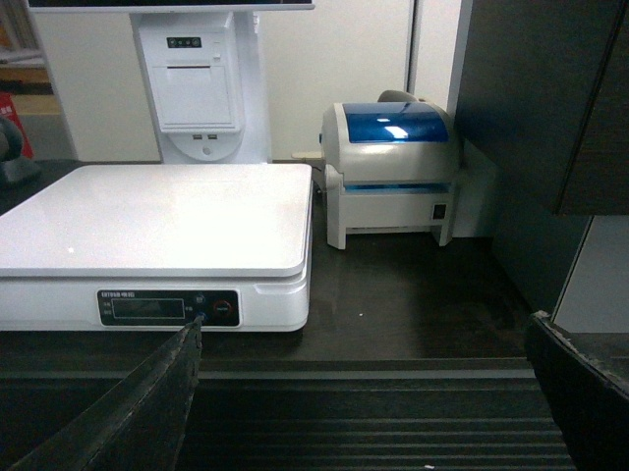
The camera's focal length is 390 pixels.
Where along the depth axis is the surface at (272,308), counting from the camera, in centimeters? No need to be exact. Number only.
37
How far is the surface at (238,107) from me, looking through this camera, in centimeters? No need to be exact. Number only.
60
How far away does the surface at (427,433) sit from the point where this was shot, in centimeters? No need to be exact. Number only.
42
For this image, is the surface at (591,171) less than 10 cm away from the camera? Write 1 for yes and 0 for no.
0
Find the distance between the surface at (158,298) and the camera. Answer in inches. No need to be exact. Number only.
14
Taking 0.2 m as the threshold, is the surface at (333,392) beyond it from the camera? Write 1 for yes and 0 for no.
1
